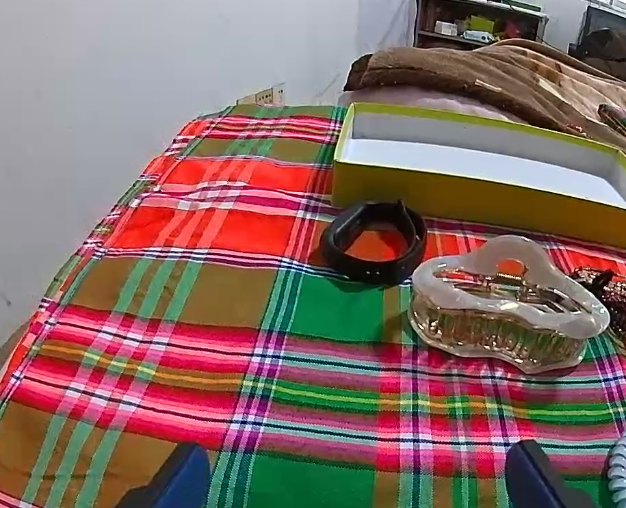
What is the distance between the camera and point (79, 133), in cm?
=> Approximately 82.1 centimetres.
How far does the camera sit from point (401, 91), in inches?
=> Approximately 23.7 inches.
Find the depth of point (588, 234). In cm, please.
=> Approximately 25.5 centimetres.
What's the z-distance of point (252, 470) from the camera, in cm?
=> Approximately 13.4 centimetres.
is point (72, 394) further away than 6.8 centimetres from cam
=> Yes.
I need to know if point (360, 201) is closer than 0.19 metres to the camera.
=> No.
